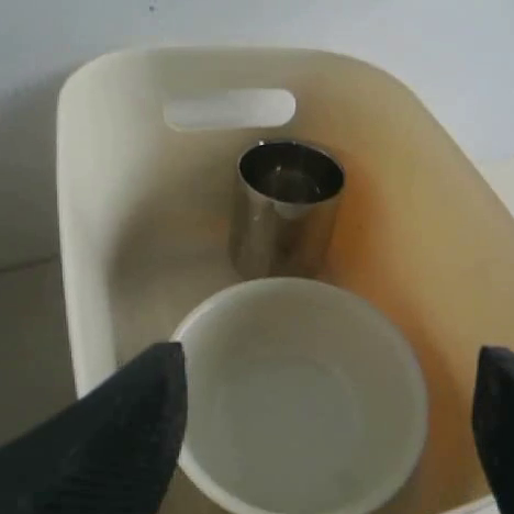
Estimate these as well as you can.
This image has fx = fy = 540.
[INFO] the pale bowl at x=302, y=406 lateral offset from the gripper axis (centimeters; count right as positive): -1.7
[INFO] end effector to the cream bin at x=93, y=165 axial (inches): 6.3
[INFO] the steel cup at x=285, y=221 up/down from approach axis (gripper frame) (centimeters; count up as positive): -2.8
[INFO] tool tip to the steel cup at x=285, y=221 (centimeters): 20.1
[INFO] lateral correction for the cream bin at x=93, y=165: left
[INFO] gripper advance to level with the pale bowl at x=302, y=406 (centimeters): 12.7
